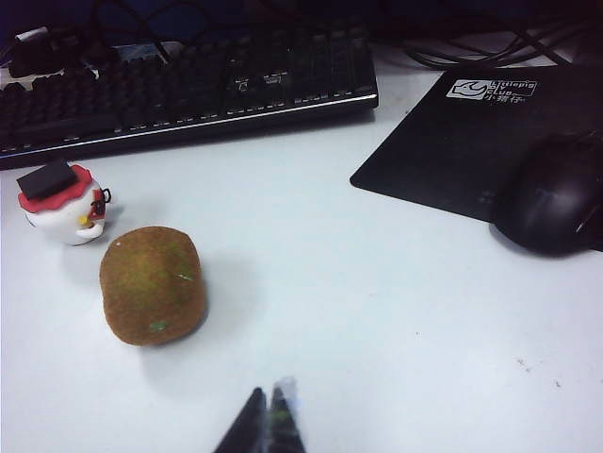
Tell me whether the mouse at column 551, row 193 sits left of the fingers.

no

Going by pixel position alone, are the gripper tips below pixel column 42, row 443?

no

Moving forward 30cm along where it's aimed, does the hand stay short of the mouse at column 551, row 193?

no

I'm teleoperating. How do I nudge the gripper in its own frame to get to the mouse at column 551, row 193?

right 14.7cm, down 3.3cm and forward 16.2cm

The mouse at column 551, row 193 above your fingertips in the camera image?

yes

